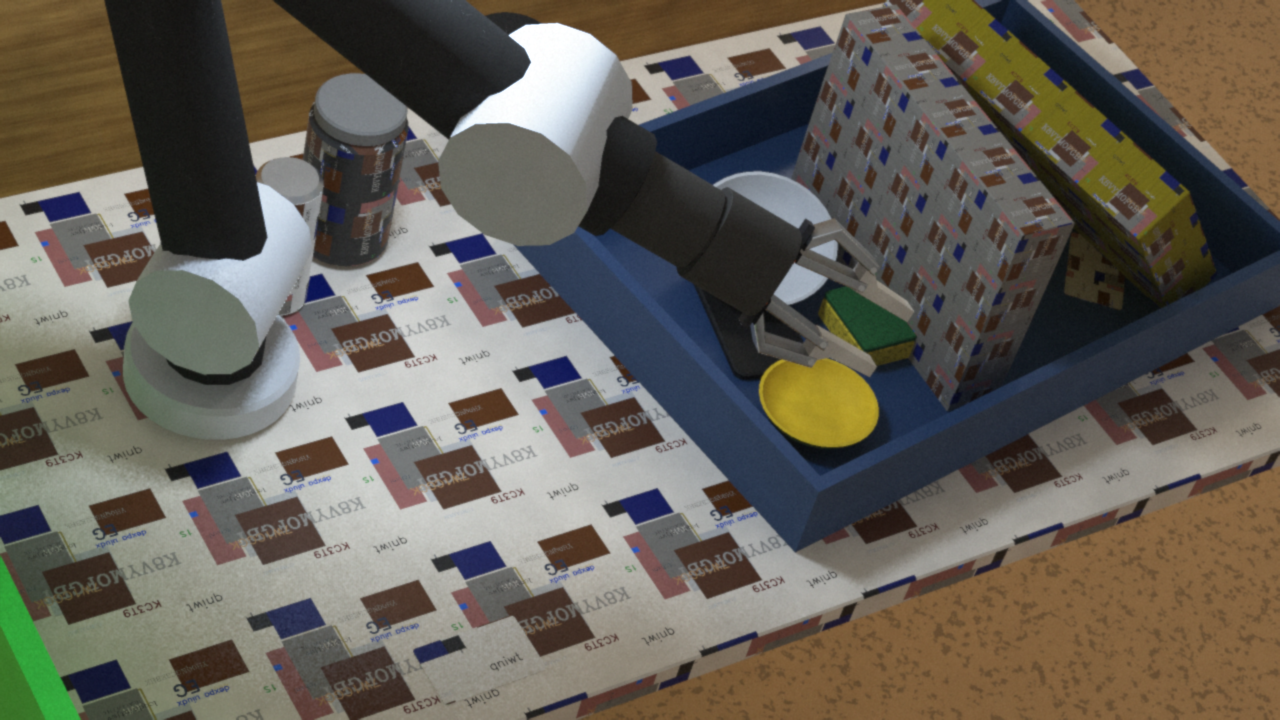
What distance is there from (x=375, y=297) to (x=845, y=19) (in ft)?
1.51

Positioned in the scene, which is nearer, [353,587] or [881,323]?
[353,587]

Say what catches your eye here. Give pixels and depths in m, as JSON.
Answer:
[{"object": "card", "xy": [1092, 275], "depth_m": 2.298}, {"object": "jar", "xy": [355, 166], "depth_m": 2.031}]

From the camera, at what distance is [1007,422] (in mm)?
2099

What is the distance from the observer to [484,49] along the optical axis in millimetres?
1661

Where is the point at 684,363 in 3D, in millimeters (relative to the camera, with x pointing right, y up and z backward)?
(36, -3, -2035)

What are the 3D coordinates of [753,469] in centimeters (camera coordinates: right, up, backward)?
(9.0, -8.7, -201.0)

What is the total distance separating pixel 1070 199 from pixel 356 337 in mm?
643

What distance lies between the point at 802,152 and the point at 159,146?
2.190 ft

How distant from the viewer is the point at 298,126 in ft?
7.95

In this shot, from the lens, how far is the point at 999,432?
210.3 centimetres

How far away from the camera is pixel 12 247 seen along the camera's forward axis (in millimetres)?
2059

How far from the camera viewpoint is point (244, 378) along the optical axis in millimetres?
1965

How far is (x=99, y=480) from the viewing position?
6.278 feet

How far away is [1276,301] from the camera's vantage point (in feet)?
7.59

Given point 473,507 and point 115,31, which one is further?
point 473,507

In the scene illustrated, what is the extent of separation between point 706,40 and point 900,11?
0.51 meters

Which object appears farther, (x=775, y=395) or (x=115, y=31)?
(x=775, y=395)
